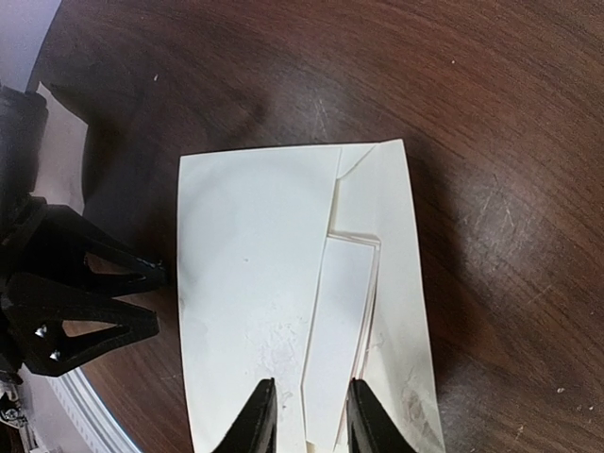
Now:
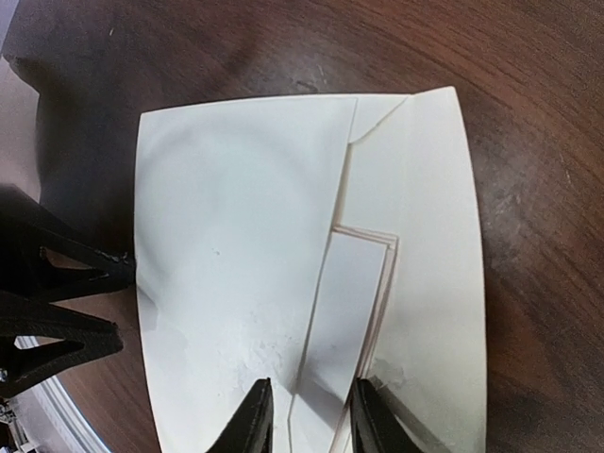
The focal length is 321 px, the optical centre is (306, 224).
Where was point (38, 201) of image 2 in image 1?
[81, 215]
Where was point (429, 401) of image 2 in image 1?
[410, 371]
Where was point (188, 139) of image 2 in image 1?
[230, 175]
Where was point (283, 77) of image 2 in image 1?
[304, 134]
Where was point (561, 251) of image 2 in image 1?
[501, 258]
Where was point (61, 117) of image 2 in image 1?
[106, 146]
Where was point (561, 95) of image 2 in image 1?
[502, 146]
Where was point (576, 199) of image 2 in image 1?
[512, 220]
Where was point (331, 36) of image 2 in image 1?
[339, 104]
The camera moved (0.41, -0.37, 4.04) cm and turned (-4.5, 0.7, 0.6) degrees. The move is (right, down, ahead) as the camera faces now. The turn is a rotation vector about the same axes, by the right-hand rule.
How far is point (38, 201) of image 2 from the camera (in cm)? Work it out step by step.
Match in image 1: (81, 215)
Lens distortion: too large to triangulate
Depth ≈ 17.9 cm
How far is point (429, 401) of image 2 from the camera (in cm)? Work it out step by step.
Match in image 1: (410, 371)
Lens distortion: too large to triangulate
Depth ≈ 8.4 cm
